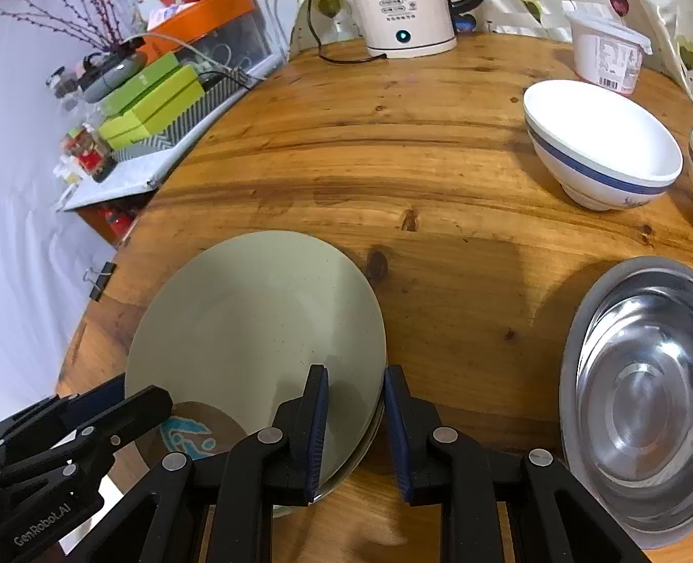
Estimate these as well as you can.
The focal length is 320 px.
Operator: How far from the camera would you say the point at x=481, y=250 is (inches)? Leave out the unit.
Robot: 6.8
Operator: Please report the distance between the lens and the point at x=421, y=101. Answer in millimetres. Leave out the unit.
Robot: 279
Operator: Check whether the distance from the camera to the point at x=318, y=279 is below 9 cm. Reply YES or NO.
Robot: NO
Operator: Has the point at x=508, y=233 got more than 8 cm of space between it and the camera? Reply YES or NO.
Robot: YES
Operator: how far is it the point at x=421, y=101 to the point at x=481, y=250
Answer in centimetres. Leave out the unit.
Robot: 19.8
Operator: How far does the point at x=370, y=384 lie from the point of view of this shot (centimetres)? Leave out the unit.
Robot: 11.9
